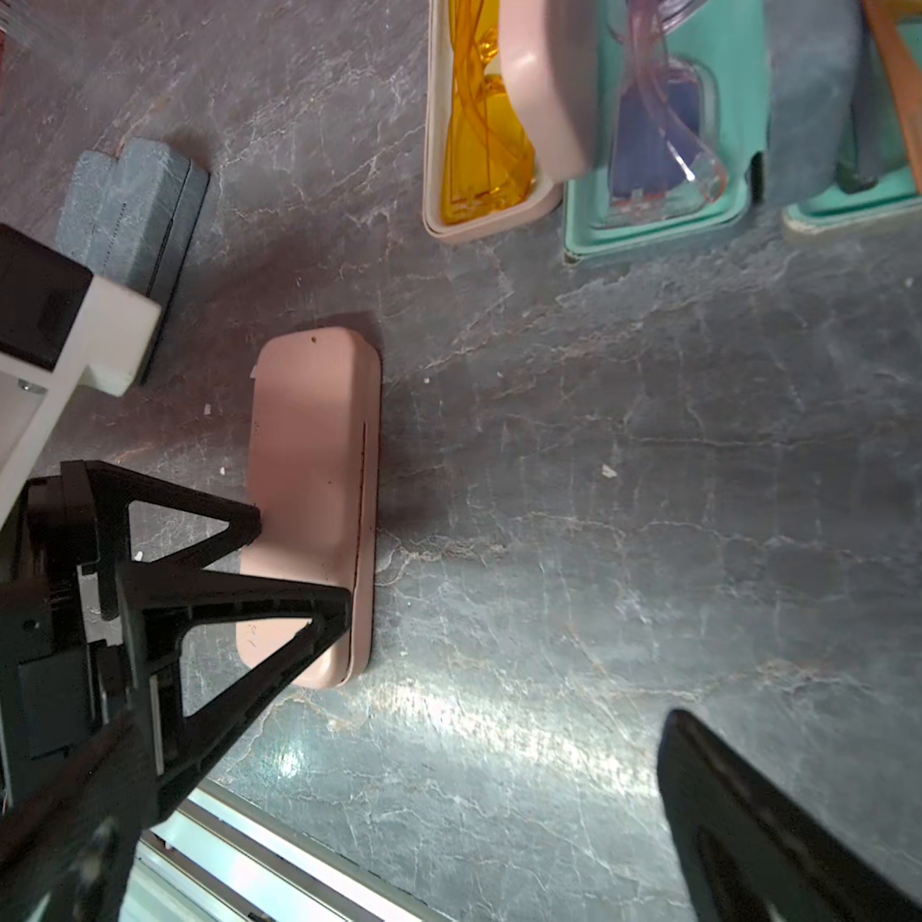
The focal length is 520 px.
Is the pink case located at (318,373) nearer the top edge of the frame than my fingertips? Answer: yes
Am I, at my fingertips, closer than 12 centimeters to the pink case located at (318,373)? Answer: no
